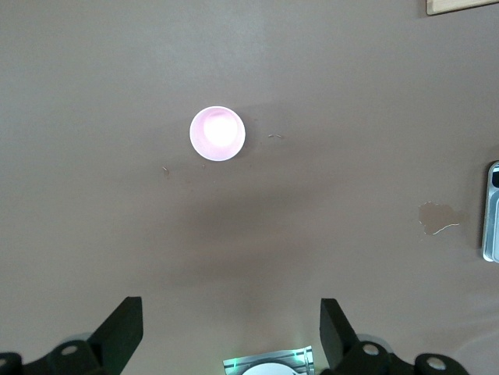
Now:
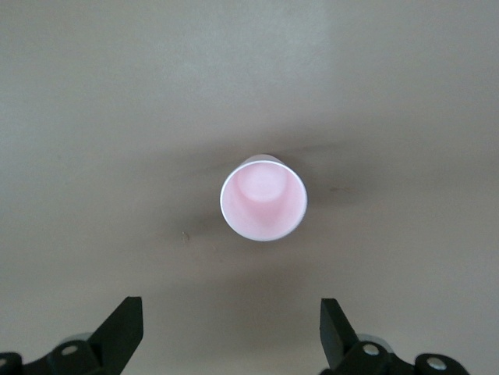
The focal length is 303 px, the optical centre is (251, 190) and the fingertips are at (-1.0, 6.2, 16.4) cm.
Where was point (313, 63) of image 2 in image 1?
[254, 46]
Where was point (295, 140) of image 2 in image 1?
[243, 100]
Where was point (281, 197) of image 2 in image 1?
[229, 131]
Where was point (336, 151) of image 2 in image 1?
[272, 109]
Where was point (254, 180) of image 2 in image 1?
[211, 121]
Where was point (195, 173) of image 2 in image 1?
[173, 122]
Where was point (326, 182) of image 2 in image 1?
[265, 130]
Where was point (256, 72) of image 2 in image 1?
[215, 52]
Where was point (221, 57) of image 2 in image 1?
[191, 41]
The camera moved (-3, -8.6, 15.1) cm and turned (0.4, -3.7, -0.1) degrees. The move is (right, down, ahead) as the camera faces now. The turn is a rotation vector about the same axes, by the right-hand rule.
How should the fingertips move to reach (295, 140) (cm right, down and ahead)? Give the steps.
Same point in image 1: (243, 100)
Lens distortion: small
With the camera's turn undone = (243, 100) rotated by (-0.4, 3.7, 0.1) degrees = (263, 102)
Disparity in y = 102 - 140 = -38 px
Pixels from centre = 102 - 190 = -88 px
Depth = (focal length * move down - pixels from centre * move ahead) / disparity = (303 * (-8.6) - (-88) * 15.1) / (-38) = (-2605.8 - (-1328.8)) / (-38) = -1277 / (-38) = 33.6 cm
Right of the camera = (x - centre x) * depth / focal length = (295 - 251) * 33.6 / 303 = 4.9 cm
Down from the camera = (y - centre y) * depth / focal length = (140 - 190) * 33.6 / 303 = -5.5 cm
From the fingertips = (right, down, depth) - fingertips = (4.9, -5.5, 33.6) - (-1.0, 6.2, 16.4) = (5.9, -11.7, 17.2) cm
Between the fingers? no
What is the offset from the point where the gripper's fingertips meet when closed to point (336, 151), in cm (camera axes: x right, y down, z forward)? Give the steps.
Same point in image 1: (272, 109)
Lens distortion: small
With the camera's turn undone = (272, 109) rotated by (-0.4, 3.7, 0.1) degrees = (292, 111)
Disparity in x = 292 - 336 = -44 px
Pixels from centre = 292 - 251 = 41 px
Depth = (focal length * move right - pixels from centre * move ahead) / disparity = (303 * (-3) - 41 * 15.1) / (-44) = (-909 - 619.1) / (-44) = -1528.1 / (-44) = 34.7 cm
Right of the camera = (x - centre x) * depth / focal length = (336 - 251) * 34.7 / 303 = 9.7 cm
Down from the camera = (y - centre y) * depth / focal length = (151 - 190) * 34.7 / 303 = -4.5 cm
From the fingertips = (right, down, depth) - fingertips = (9.7, -4.5, 34.7) - (-1.0, 6.2, 16.4) = (10.7, -10.7, 18.3) cm
Between the fingers? no
